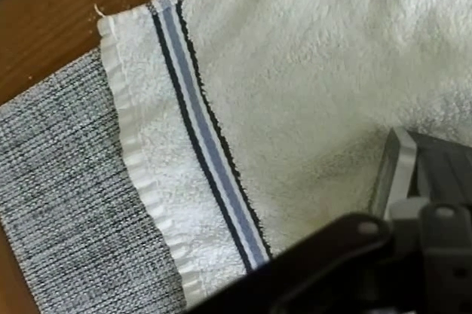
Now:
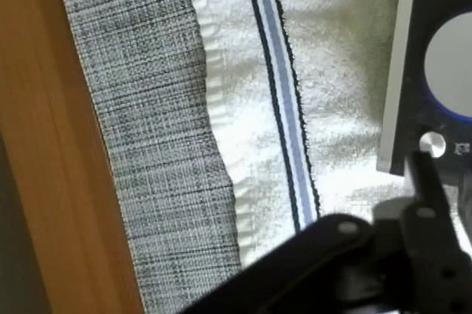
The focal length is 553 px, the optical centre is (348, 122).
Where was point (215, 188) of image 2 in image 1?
out of view
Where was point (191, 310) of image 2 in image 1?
on the gripper
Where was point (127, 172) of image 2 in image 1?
out of view
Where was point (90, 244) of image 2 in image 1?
out of view
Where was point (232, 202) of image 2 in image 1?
out of view
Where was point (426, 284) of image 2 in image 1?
on the gripper
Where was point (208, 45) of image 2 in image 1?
[182, 272]
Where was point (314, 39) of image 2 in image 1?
hidden
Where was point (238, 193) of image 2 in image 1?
out of view
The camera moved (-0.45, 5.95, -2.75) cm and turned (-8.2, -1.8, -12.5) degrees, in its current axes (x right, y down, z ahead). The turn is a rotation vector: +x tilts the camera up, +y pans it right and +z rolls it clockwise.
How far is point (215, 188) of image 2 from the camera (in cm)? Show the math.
Same point in image 1: out of view, so can't triangulate
Depth ~ 32.7 cm
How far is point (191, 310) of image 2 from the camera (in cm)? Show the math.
Same point in image 1: it moves with the camera, so can't triangulate
Depth ~ 9.5 cm
